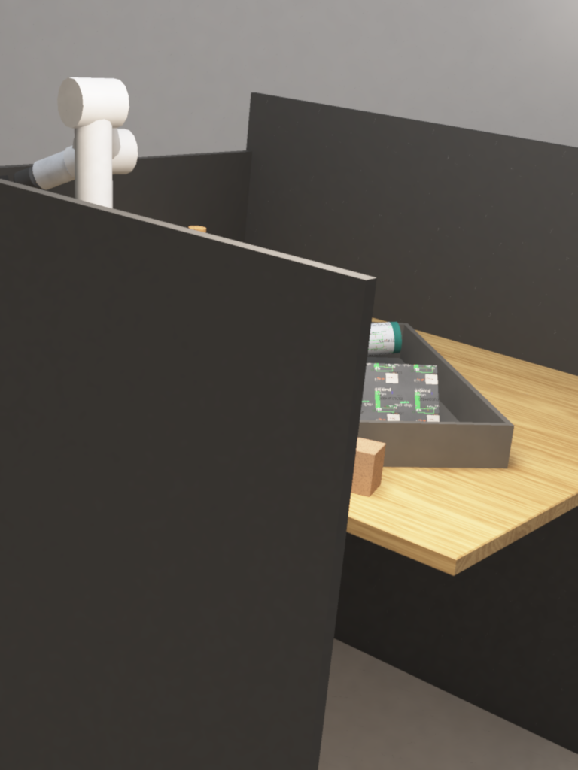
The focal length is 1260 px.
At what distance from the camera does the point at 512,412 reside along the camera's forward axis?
7.667 ft

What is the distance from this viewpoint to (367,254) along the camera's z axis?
9.462ft

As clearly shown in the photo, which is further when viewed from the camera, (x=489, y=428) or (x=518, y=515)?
(x=489, y=428)

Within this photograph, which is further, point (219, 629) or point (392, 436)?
point (392, 436)

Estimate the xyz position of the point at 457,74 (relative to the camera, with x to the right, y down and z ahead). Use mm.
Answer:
(710, -1309, 5290)

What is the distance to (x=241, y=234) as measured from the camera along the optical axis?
3095 millimetres

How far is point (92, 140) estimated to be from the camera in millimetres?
2101

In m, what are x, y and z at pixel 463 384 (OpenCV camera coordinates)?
(0.309, -0.001, 2.223)

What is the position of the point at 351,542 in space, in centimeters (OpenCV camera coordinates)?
(15.2, 38.5, 307.3)

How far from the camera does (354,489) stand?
188.8 cm

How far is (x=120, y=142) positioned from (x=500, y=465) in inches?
35.42

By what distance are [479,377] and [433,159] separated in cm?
52.1

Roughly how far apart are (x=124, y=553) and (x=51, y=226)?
17.24 inches

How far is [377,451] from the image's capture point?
1875 millimetres

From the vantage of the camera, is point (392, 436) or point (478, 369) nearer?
point (392, 436)

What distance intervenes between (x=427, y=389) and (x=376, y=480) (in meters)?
0.28

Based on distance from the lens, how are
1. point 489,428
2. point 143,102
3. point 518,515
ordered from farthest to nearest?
point 143,102 > point 489,428 > point 518,515

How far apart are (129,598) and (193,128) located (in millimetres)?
4244

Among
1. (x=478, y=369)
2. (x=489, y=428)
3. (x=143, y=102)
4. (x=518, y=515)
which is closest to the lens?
(x=518, y=515)

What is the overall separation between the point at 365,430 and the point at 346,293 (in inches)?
25.43

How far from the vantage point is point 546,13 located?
16.836 ft

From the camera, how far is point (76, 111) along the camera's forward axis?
2.08m

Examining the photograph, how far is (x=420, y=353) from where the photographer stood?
2463mm
